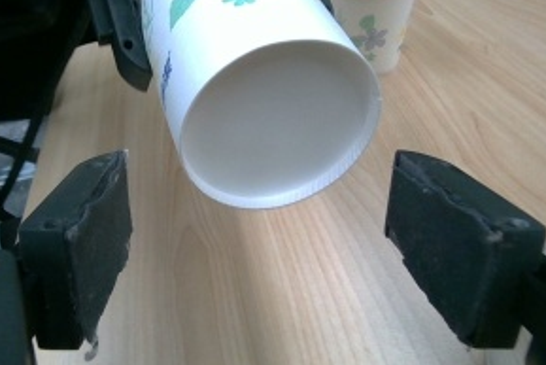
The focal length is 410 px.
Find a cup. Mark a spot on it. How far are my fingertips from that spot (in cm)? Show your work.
Where the fingertips would meet: pixel (258, 180), depth ≈ 11.2 cm
Cup: pixel (267, 84), depth ≈ 10.1 cm
Forward = object depth - fingertip depth = 10.1 - 11.2 = -1.1 cm
Right of the fingertips ≈ 0.1 cm
Down from the fingertips ≈ -2.4 cm
Distance = √(forward² + right² + down²) = √((-1.1)² + 0.1² + (-2.4)²) = 2.6 cm
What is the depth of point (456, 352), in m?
0.20
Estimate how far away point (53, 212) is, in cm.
7.0
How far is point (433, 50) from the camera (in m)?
0.38
